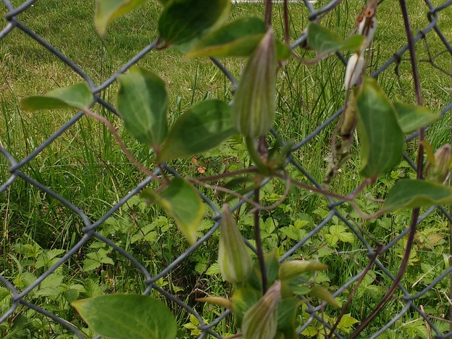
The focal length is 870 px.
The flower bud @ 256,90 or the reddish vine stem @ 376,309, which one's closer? The flower bud.
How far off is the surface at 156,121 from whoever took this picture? Approximately 392 mm.
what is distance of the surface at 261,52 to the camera Approximately 369 mm.
